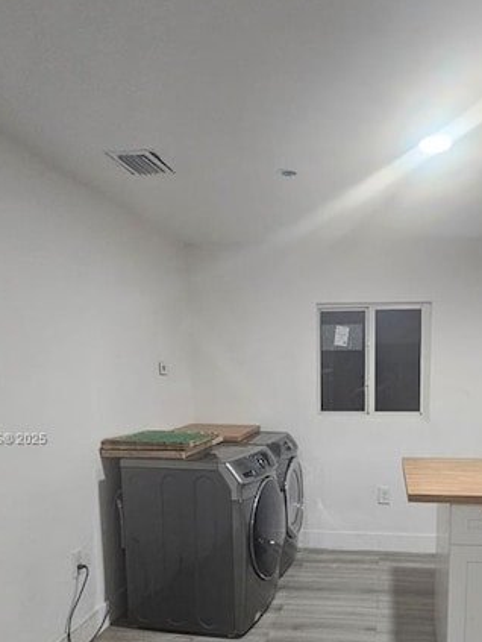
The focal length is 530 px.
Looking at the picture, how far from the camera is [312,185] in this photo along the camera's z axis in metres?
2.89

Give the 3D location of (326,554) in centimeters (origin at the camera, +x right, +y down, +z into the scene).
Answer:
(64, 176, 368)

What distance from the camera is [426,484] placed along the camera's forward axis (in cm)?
205

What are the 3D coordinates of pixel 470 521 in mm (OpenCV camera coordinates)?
(949, 821, 1953)

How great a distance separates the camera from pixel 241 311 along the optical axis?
13.6 ft

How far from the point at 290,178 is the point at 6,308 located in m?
1.41

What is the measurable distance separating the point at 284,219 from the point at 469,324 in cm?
150

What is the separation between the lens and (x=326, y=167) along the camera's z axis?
8.67 ft

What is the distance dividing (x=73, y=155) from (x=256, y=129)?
2.85ft

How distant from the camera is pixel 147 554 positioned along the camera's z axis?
2.73m

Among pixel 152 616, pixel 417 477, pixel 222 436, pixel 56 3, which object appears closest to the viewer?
pixel 56 3

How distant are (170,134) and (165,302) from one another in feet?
5.18

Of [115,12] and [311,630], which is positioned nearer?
[115,12]

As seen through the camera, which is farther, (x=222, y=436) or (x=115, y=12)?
(x=222, y=436)

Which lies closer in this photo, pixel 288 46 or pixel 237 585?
pixel 288 46

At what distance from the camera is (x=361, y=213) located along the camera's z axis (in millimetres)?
3279

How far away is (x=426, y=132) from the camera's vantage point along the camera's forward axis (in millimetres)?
2220

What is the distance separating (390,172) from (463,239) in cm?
142

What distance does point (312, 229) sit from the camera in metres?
3.68

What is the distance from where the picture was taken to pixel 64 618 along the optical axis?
2.45 m

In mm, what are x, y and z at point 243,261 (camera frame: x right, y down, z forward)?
(58, -386, 4171)

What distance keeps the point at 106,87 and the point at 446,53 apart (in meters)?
1.11

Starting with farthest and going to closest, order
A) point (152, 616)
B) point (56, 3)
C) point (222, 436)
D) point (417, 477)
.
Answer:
point (222, 436) > point (152, 616) > point (417, 477) > point (56, 3)
